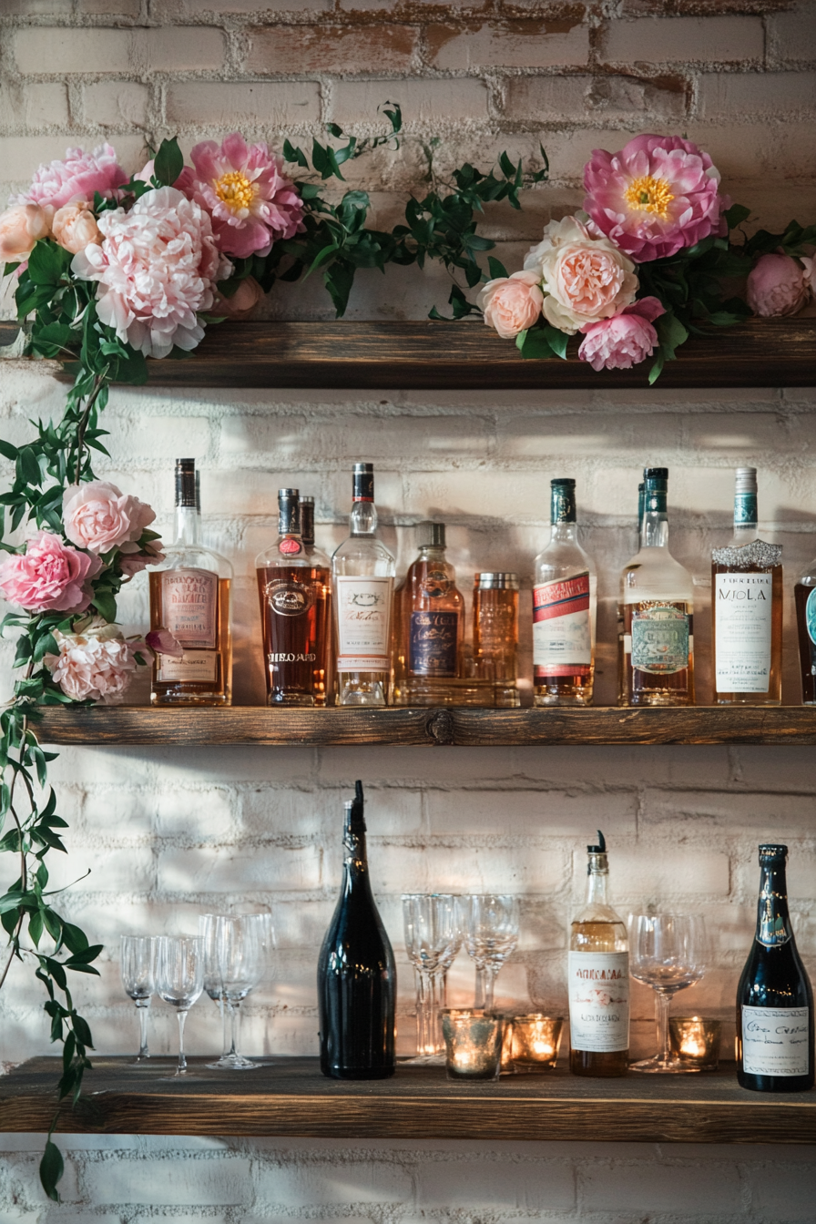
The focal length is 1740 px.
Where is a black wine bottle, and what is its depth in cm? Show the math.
Position in the image: (356, 971)
Edges: (356, 785), (359, 1078)
Size in pixels = sqrt((359 - 356)^2 + (1078 - 785)^2) = 293 px
Actual size ≈ 34.5 cm
Depth = focal length * actual size / size in pixels = 1740 * 34.5 / 293 = 204.9 cm
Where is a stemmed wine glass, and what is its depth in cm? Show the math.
Position in the image: (666, 972)
Edges: (662, 1070), (668, 914)
Size in pixels = sqrt((668 - 662)^2 + (1070 - 914)^2) = 156 px
Actual size ≈ 18.0 cm
Depth = focal length * actual size / size in pixels = 1740 * 18.0 / 156 = 200.8 cm
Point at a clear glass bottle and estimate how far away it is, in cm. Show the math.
Position in the image: (597, 979)
Edges: (599, 830), (599, 1075)
Size in pixels = 1075 - 830 = 245 px
Actual size ≈ 28.3 cm
Depth = focal length * actual size / size in pixels = 1740 * 28.3 / 245 = 201.0 cm
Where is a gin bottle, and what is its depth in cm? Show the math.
Position in the image: (363, 600)
Edges: (363, 463), (363, 703)
Size in pixels = 703 - 463 = 240 px
Actual size ≈ 28.2 cm
Depth = focal length * actual size / size in pixels = 1740 * 28.2 / 240 = 204.4 cm
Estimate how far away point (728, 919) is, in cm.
213.3
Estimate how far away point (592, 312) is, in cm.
199.6
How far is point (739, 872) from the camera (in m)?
2.140
